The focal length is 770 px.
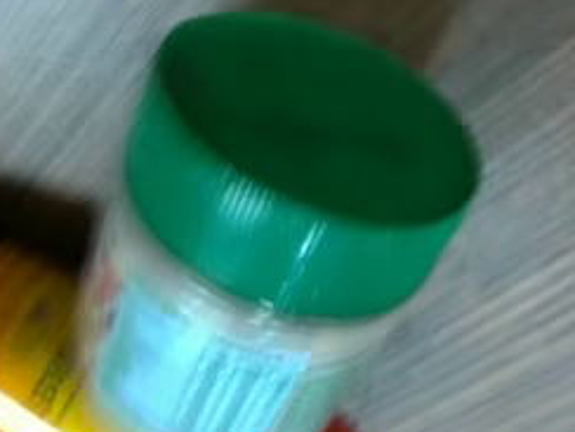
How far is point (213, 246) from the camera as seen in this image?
0.130 m

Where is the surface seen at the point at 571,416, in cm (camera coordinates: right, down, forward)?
(8.3, 5.9, 23.7)

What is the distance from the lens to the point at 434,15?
0.167m

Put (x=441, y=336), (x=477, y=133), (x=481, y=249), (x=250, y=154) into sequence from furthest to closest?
(x=441, y=336), (x=481, y=249), (x=477, y=133), (x=250, y=154)

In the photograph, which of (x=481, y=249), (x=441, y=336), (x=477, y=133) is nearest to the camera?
(x=477, y=133)

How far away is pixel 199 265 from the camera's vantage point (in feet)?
0.435

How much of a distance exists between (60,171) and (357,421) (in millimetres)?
125

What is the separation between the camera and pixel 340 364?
0.146 metres

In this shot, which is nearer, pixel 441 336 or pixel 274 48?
pixel 274 48

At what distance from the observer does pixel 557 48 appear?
0.168 m

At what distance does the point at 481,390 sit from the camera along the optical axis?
23.7cm

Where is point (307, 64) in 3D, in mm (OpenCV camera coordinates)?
(3, -28, 140)

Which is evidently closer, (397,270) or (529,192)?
(397,270)

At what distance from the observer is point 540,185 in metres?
0.189

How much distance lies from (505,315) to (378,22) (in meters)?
0.093

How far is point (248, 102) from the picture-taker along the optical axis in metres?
0.131

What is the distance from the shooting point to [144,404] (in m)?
0.156

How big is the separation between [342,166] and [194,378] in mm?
51

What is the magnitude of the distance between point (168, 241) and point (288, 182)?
2.5 centimetres

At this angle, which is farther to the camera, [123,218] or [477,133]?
[477,133]

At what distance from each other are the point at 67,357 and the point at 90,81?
0.072 metres

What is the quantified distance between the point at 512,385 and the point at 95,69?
15.0 centimetres

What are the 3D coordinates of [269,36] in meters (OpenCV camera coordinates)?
(-0.004, -0.033, 0.141)
